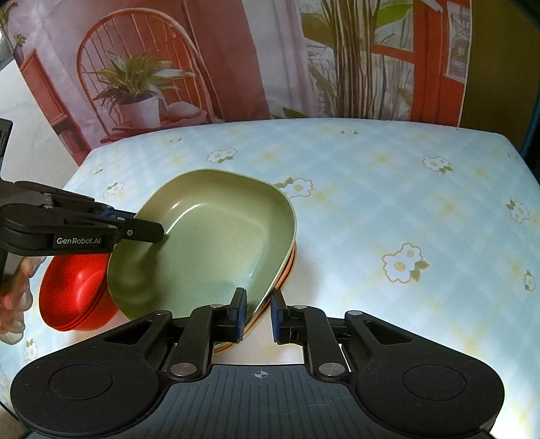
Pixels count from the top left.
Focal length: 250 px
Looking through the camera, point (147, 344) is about 6.4 cm away.
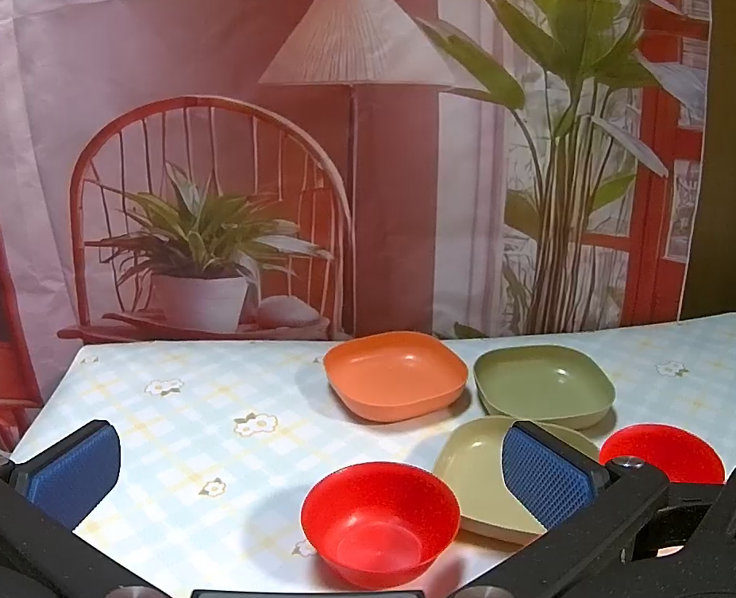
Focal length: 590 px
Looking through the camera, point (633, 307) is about 77.9 cm away.
